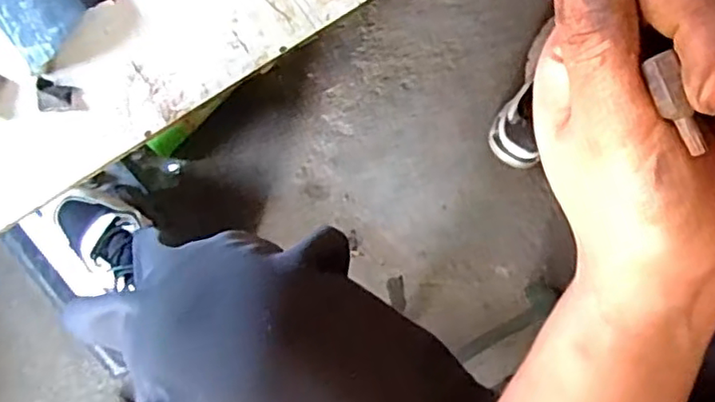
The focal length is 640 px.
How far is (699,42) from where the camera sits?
162mm

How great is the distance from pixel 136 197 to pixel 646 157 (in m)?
0.704

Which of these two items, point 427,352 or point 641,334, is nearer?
point 641,334

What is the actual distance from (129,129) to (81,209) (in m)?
0.243

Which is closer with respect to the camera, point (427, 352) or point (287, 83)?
point (427, 352)

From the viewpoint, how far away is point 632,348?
0.223 metres

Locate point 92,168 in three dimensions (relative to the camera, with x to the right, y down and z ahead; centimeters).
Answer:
(-21.9, -2.8, 51.7)

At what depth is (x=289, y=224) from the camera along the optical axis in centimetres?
95.5

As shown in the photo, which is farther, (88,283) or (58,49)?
(88,283)

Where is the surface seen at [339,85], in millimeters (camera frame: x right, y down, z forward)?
(-28, -180, 973)

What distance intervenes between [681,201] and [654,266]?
0.024 metres

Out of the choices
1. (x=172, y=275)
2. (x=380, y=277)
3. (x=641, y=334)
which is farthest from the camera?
(x=380, y=277)

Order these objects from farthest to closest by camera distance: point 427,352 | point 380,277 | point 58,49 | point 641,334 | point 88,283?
1. point 380,277
2. point 88,283
3. point 58,49
4. point 427,352
5. point 641,334

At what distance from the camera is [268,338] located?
0.306 metres

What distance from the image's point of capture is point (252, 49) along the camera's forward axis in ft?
1.733

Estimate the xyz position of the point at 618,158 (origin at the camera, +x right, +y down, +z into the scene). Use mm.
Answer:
(74, -13, 182)

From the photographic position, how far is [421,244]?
930mm

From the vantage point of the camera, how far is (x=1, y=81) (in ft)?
1.700

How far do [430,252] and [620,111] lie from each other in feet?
2.500

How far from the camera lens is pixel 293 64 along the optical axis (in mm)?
973

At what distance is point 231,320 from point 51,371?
779 millimetres

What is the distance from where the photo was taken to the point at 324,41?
3.196ft

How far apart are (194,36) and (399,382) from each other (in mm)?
329
